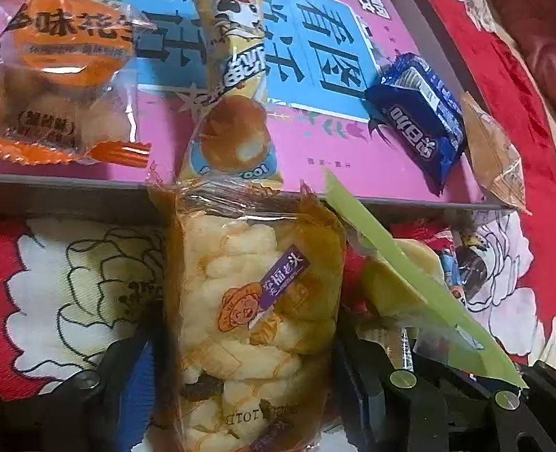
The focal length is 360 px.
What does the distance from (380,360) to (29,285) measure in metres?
0.105

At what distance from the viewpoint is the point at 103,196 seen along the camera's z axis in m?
0.090

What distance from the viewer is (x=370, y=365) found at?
8.7 centimetres

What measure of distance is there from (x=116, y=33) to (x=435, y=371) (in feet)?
0.579

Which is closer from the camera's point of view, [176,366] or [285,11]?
[176,366]

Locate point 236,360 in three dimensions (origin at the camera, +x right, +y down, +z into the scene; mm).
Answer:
(-10, 35, 89)

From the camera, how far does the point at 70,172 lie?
0.305ft

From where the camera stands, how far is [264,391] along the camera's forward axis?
9.3 cm

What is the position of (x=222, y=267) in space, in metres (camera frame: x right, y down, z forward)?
(-0.013, 0.010, 0.085)

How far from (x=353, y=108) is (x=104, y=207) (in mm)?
140

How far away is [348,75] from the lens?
0.194m

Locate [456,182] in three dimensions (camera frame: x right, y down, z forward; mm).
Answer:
(110, -26, 203)

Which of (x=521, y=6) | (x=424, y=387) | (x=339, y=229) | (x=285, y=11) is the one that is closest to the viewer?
(x=424, y=387)

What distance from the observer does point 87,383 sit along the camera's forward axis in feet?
0.232

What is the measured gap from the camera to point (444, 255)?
0.152 meters

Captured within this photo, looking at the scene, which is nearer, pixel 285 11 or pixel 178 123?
pixel 178 123

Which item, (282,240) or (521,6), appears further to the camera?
(521,6)

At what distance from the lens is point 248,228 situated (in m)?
0.088

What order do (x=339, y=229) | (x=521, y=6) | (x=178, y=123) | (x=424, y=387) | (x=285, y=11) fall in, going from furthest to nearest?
1. (x=521, y=6)
2. (x=285, y=11)
3. (x=178, y=123)
4. (x=339, y=229)
5. (x=424, y=387)

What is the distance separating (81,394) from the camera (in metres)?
0.067

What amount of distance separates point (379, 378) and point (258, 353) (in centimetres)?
3.2

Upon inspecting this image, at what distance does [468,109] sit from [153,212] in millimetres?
188

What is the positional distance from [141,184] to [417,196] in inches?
5.83
